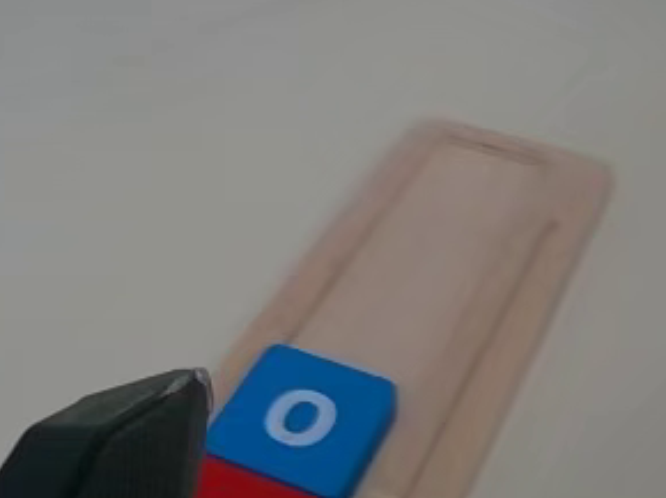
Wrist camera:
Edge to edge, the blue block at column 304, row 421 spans 3 cm.
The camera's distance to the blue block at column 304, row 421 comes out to 18 cm.
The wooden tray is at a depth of 21 cm.
